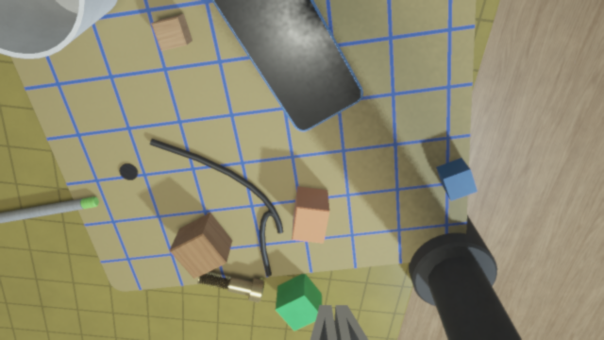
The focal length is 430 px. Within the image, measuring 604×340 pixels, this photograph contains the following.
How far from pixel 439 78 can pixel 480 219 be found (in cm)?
128.6

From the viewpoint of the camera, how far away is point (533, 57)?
1.27 metres

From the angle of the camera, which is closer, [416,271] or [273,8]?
[273,8]

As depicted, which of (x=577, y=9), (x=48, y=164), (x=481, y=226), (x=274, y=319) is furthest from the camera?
(x=481, y=226)

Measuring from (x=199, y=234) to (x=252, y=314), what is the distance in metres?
0.15

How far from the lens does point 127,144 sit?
0.41m

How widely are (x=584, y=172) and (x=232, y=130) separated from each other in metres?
1.45

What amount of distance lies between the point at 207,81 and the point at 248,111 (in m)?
0.04

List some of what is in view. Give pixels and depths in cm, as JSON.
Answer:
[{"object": "block", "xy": [172, 32], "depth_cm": 34.1}, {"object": "phone", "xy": [294, 57], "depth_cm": 36.3}, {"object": "coin", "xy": [128, 172], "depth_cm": 42.1}, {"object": "cube", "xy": [298, 301], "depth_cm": 45.1}]

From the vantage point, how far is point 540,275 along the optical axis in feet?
5.37

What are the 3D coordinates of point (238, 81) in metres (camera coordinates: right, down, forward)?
(-0.057, -0.079, 0.381)

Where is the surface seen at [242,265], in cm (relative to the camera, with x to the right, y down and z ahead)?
(-6.7, 10.7, 47.5)

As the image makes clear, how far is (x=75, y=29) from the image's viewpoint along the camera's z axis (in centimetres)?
27.2

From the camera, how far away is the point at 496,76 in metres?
1.30

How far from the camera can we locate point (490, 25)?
1.180 feet

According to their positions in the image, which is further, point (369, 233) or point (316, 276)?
point (316, 276)

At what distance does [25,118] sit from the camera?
0.40 m

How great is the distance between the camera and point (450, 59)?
1.215 feet
